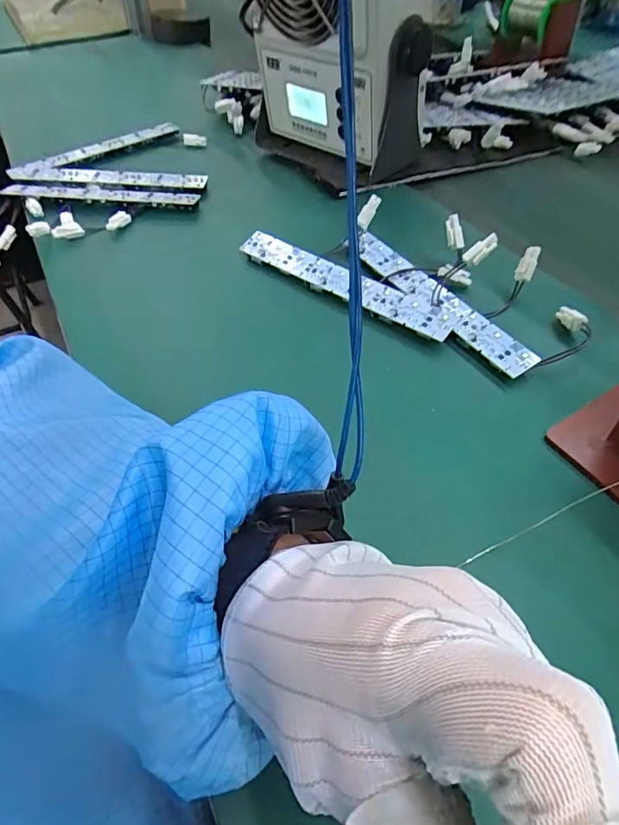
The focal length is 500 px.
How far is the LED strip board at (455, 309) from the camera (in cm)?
37.4
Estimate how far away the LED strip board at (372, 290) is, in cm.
38.7
